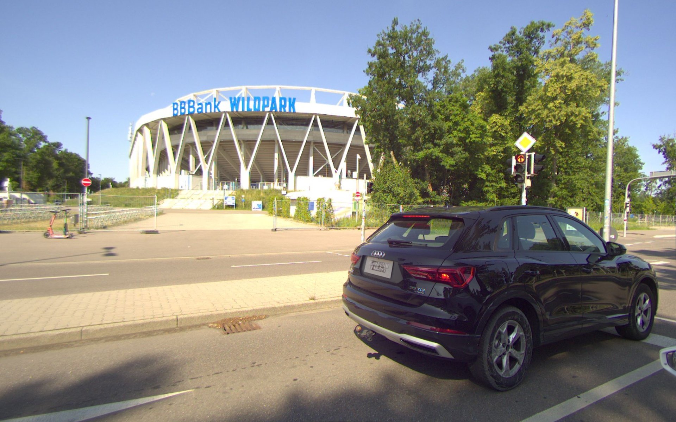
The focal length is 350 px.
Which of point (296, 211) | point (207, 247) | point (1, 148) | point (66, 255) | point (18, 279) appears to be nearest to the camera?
point (18, 279)

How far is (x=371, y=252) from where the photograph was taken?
11.1ft

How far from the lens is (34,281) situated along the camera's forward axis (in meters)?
7.22

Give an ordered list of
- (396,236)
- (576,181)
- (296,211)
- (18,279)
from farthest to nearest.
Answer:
(576,181), (296,211), (18,279), (396,236)

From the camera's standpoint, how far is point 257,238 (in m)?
17.5

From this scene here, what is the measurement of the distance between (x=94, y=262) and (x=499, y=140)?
35852 millimetres

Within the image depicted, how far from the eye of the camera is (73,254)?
1141cm

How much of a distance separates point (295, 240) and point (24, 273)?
10611 mm

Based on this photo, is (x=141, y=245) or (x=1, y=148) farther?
(x=1, y=148)

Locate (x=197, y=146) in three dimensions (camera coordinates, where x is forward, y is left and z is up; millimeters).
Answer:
(78803, 32479, 14603)

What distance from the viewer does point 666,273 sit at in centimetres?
921

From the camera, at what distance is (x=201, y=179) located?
78.4 metres

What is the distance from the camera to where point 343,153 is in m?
78.4

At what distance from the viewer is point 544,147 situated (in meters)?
36.7

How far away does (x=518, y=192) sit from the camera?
40075mm

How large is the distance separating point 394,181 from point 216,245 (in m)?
18.9

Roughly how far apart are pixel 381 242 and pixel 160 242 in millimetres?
13932

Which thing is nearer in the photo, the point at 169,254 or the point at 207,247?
the point at 169,254

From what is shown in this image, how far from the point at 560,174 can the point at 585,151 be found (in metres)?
9.00

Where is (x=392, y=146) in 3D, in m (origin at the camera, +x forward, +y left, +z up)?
(40.03, -6.03, 7.51)

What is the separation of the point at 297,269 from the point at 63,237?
12476 millimetres

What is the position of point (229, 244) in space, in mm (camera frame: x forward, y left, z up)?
(15178, 4885, -1304)

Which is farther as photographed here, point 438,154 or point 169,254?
point 438,154
